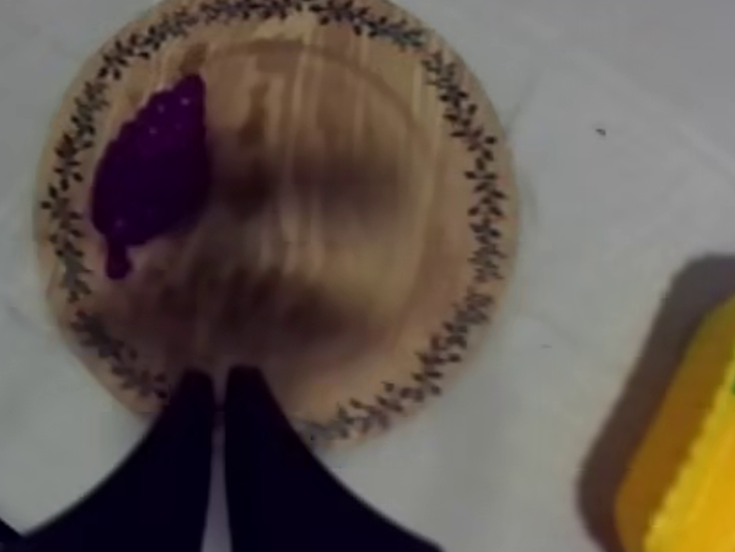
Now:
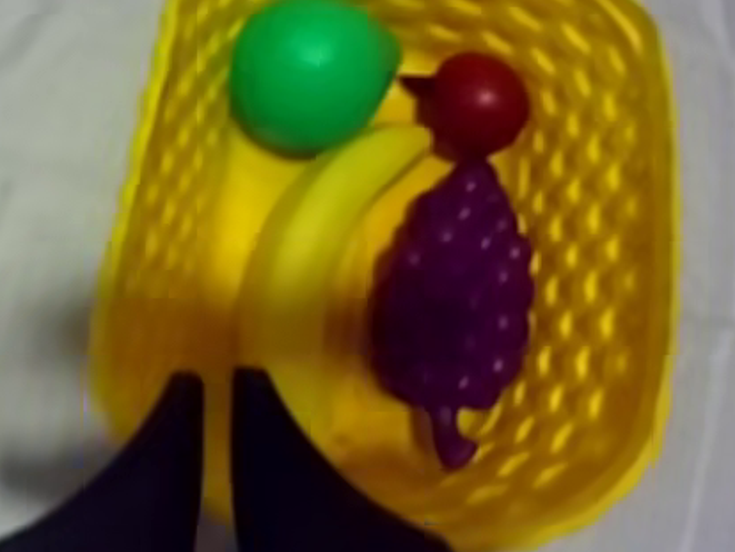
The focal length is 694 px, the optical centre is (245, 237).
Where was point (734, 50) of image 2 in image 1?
out of view
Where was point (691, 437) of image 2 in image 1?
out of view
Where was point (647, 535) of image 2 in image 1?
out of view
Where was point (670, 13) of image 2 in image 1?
out of view
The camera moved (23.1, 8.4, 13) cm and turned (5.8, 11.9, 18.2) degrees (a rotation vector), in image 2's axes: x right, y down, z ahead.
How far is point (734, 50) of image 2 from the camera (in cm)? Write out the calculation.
In image 1: out of view, so can't triangulate
Depth by eye: about 34.3 cm
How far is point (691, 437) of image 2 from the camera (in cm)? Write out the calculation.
In image 1: out of view, so can't triangulate
Depth by eye: about 28.8 cm
